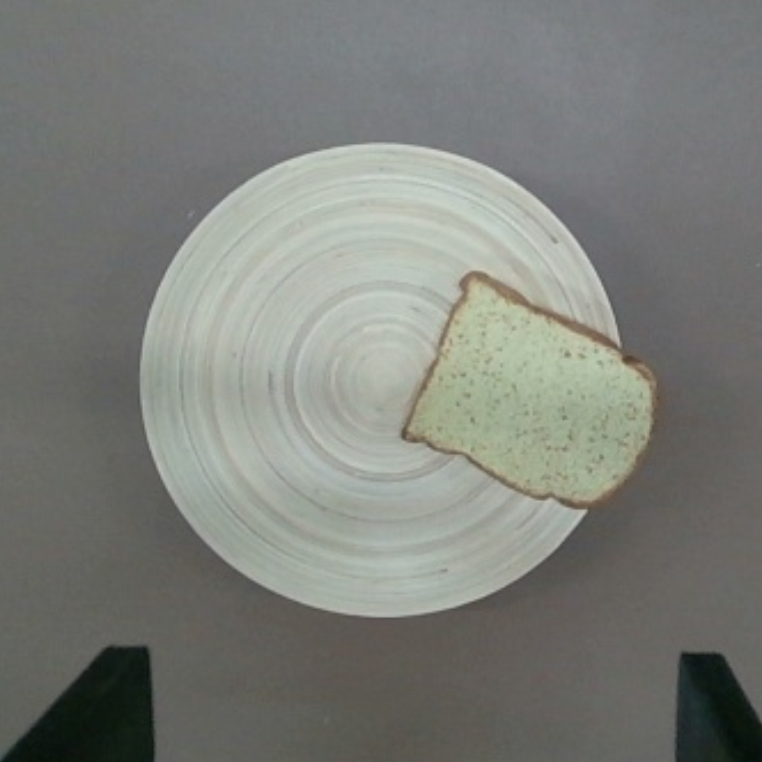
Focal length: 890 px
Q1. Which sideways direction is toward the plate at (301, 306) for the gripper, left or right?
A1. left

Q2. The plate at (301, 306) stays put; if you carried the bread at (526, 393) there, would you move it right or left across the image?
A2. left

